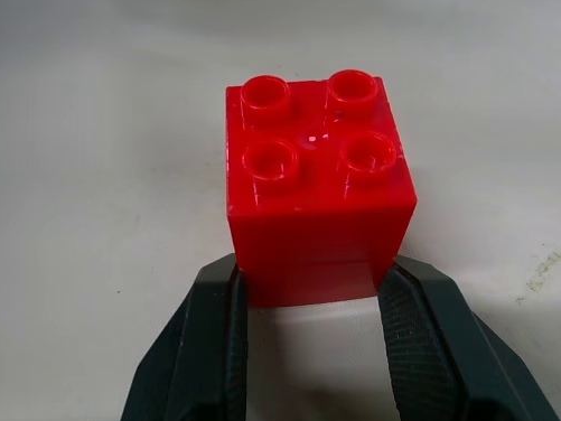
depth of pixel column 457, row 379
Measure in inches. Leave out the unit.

2.4

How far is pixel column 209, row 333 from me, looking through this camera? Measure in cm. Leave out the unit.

6.7

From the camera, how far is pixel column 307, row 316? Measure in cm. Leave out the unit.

9.8

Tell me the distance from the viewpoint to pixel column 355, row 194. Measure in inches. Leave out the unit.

2.8

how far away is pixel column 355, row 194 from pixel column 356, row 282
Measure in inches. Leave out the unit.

0.9

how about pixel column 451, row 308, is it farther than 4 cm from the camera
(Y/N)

Y

